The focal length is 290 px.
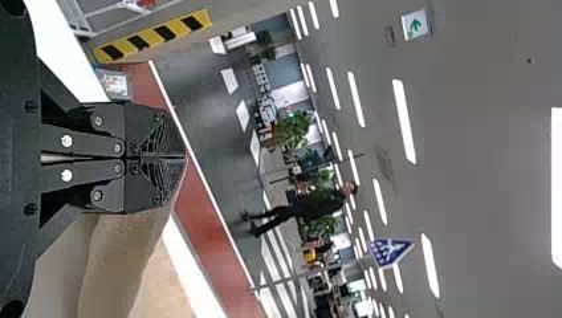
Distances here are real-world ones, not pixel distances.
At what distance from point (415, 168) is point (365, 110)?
210.4cm

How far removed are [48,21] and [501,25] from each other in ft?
8.495

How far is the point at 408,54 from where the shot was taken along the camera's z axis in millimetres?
3467

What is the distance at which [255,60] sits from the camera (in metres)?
10.283

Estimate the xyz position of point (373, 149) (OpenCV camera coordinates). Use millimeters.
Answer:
(2100, -200, 6556)

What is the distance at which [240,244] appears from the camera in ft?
12.211

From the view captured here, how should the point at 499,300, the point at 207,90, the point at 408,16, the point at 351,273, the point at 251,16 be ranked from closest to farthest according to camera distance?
the point at 251,16, the point at 408,16, the point at 499,300, the point at 207,90, the point at 351,273

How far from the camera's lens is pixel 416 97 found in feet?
11.921

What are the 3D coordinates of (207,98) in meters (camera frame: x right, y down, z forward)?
(-1.160, -0.931, 4.515)

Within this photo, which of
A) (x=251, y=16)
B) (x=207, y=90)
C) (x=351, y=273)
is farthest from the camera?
(x=351, y=273)

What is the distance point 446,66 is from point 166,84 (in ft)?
9.348

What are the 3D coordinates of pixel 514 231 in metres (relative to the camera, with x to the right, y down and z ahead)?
(2.164, 0.681, 2.630)

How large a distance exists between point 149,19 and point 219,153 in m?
2.476

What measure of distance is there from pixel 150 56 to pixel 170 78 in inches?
34.86

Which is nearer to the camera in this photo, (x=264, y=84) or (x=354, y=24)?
(x=354, y=24)

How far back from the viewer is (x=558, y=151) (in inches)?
73.57

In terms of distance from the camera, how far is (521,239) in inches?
101.39

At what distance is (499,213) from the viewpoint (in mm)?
2771

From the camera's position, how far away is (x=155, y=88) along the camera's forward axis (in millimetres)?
2704

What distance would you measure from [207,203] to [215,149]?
1.170m

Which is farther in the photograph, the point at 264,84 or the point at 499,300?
the point at 264,84

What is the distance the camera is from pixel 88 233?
353 mm

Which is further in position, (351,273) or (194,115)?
(351,273)
